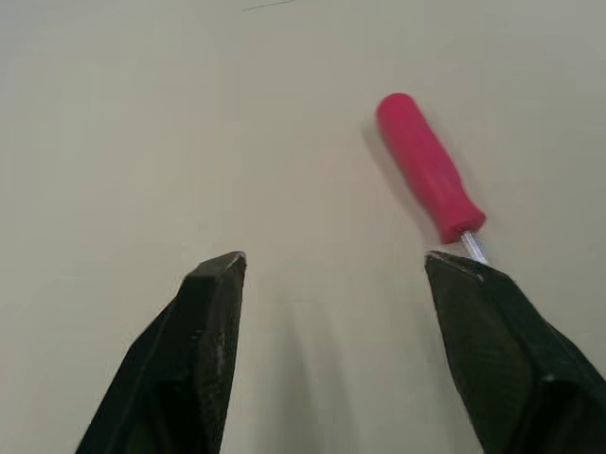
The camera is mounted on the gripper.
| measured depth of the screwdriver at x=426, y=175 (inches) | 6.7 |
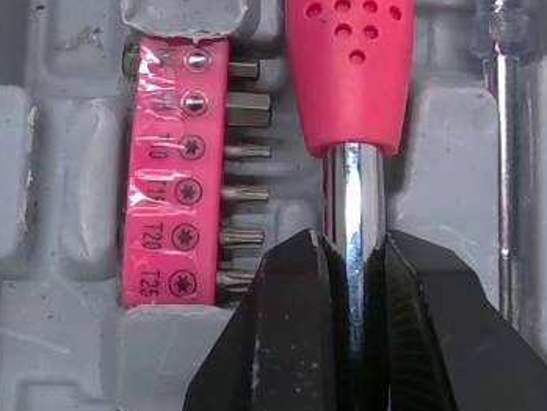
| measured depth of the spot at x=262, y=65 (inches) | 4.5 |
